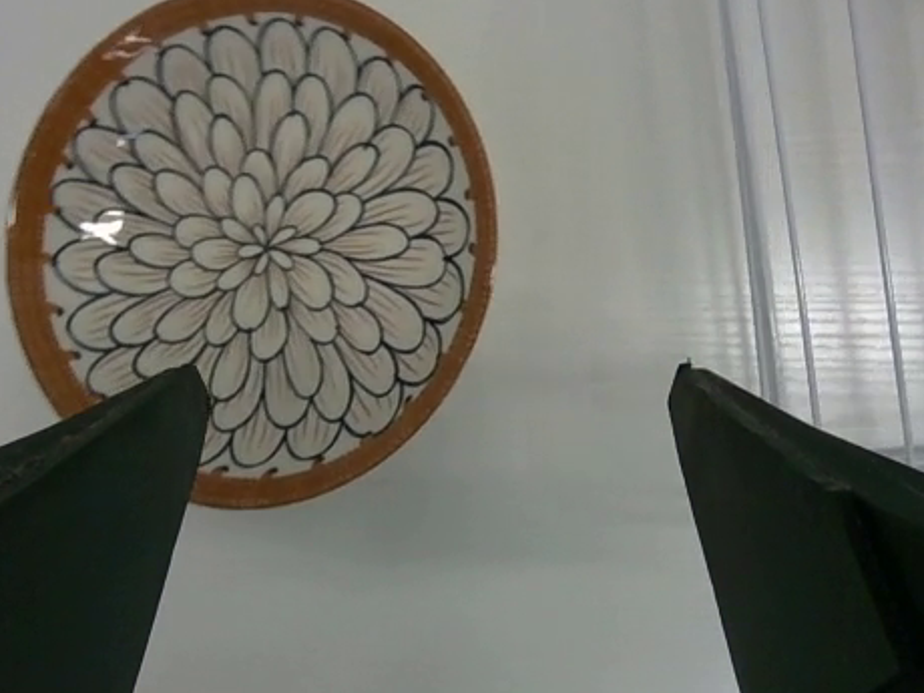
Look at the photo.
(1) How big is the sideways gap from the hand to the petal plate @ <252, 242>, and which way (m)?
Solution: left: 0.08 m
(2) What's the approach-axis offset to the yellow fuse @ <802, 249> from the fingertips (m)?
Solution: no yellow fuse in view
